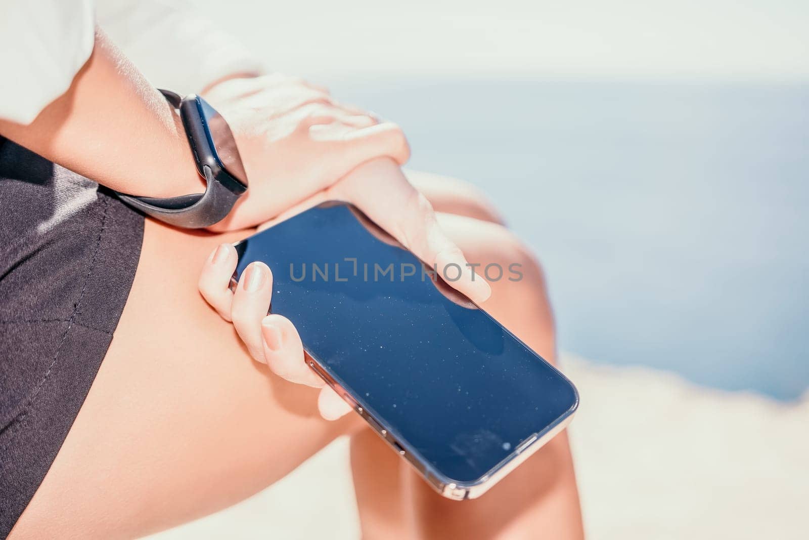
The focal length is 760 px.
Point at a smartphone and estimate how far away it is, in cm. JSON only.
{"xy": [411, 350], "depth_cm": 29.7}
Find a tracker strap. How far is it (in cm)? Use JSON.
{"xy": [187, 203], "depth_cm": 30.2}
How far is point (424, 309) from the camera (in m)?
0.313
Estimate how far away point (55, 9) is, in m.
0.248
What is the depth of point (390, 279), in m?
0.327
